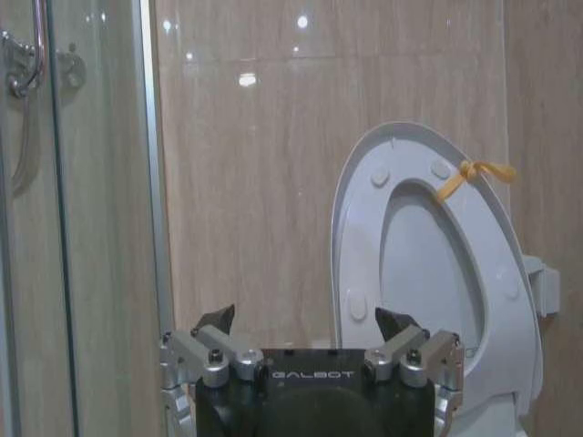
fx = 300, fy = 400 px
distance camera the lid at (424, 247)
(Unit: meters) Around 0.633 m.
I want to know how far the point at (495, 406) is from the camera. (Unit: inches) Looks like 22.0 in.
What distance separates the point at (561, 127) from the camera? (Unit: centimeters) Close to 77.7 cm.
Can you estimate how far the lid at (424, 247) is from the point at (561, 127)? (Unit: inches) That's roughly 20.3 in.
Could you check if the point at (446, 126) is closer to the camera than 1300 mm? Yep
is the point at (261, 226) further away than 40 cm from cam Yep
